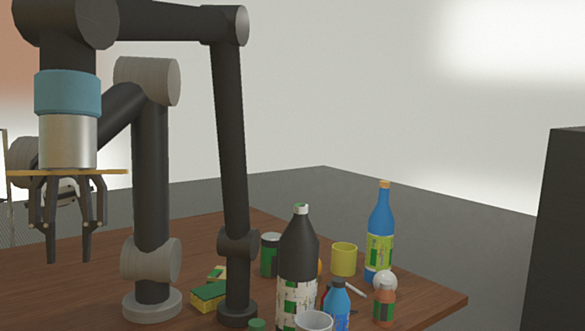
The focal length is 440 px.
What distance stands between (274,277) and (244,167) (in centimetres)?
47.8

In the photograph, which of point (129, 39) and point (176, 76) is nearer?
point (129, 39)

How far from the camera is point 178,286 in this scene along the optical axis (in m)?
1.216

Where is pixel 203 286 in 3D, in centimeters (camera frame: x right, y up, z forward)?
(-22.9, -31.3, 114.0)

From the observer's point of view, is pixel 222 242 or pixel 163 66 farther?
pixel 222 242

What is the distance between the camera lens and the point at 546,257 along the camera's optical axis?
234.5 cm

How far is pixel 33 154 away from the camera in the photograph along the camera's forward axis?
82.9 centimetres

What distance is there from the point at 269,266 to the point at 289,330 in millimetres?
348

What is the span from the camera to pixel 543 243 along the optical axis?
2.352 meters

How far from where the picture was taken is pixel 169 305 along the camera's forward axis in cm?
104.4

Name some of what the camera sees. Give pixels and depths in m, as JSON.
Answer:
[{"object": "sponge", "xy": [208, 296], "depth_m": 1.090}, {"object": "mug", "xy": [343, 259], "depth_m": 1.318}, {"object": "can", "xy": [269, 254], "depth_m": 1.275}, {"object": "bottle", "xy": [296, 269], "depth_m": 0.917}]

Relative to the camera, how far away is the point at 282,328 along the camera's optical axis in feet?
3.124

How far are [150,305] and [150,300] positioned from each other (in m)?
0.012

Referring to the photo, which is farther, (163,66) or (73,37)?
(163,66)

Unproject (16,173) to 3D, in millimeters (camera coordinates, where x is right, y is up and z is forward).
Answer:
(-304, -9, 487)

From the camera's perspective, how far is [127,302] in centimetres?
104.8

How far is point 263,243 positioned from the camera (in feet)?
4.202

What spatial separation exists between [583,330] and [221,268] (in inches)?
79.29
